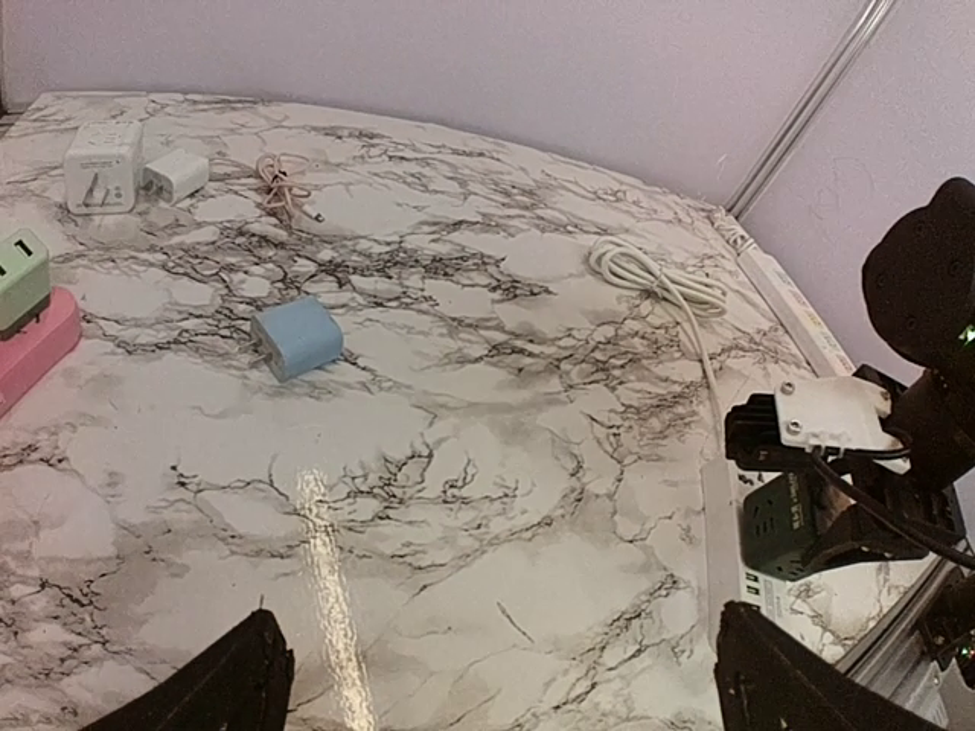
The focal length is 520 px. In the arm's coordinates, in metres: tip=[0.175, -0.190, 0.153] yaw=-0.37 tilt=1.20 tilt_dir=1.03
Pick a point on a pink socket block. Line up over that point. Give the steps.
Pink socket block: at (49, 338)
Spot straight below the gripper: (372, 702)
Gap right in the picture ≈ -0.213 m
Gap up in the picture ≈ 0.134 m
Picture right, in the arm's axes = (cos(yaw), sin(yaw)) = (cos(-0.37), sin(-0.37)) = (0.932, -0.362)
Picture up, in the arm's axes = (-sin(yaw), cos(yaw)) = (0.362, 0.932)
Move = gap right * picture right + gap up * picture up = -0.213 * (0.932, -0.362) + 0.134 * (0.362, 0.932) = (-0.150, 0.202) m
Target = tip + move = (0.175, -0.190) + (-0.150, 0.202) = (0.025, 0.012) m
Length of the move = sqrt((-0.150)^2 + 0.202^2) = 0.252 m
Already lined up (within 0.02 m)? 0.252 >= 0.02, so no
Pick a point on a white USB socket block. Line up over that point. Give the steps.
White USB socket block: at (102, 160)
Spot straight below the gripper: (372, 702)
Gap right in the picture ≈ -0.262 m
Gap up in the picture ≈ 0.276 m
Picture right, in the arm's axes = (cos(yaw), sin(yaw)) = (cos(-0.37), sin(-0.37)) = (0.932, -0.362)
Picture up, in the arm's axes = (-sin(yaw), cos(yaw)) = (0.362, 0.932)
Move = gap right * picture right + gap up * picture up = -0.262 * (0.932, -0.362) + 0.276 * (0.362, 0.932) = (-0.144, 0.352) m
Target = tip + move = (0.175, -0.190) + (-0.144, 0.352) = (0.031, 0.162) m
Length of the move = sqrt((-0.144)^2 + 0.352^2) = 0.380 m
Already lined up (within 0.02 m)? 0.380 >= 0.02, so no
